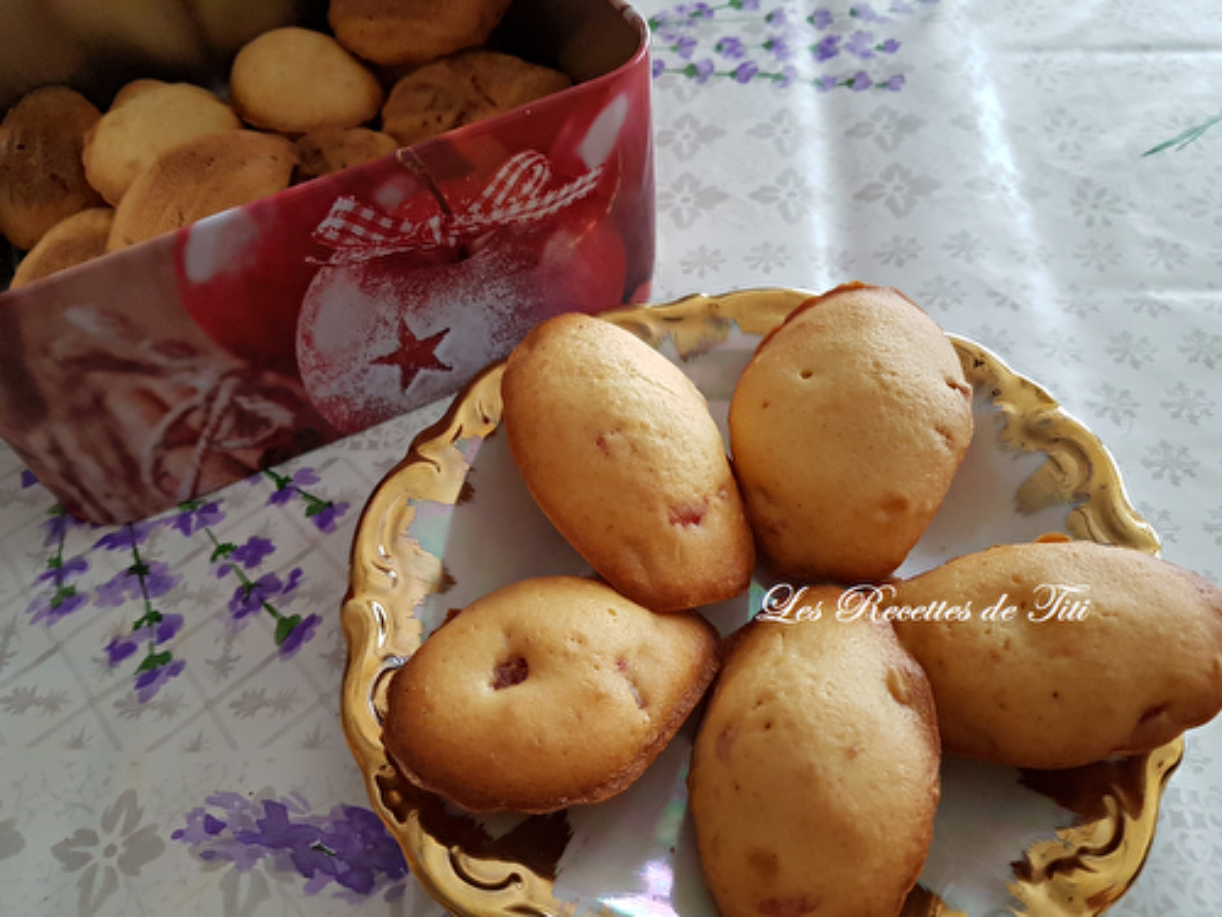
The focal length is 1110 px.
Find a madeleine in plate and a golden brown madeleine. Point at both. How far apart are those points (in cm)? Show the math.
Madeleine in plate: at (849, 434), depth ≈ 24.3 cm
Golden brown madeleine: at (546, 695), depth ≈ 22.3 cm
Offset across the image ≈ 8.4 cm
Depth offset = 24.3 - 22.3 = 2.0 cm
Straight-line distance = √(offset across the image² + depth offset²) = √(8.4² + 2.0²) = 8.6 cm
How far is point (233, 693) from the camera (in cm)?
27.5
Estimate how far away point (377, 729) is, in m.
0.23
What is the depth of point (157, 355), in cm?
27.6
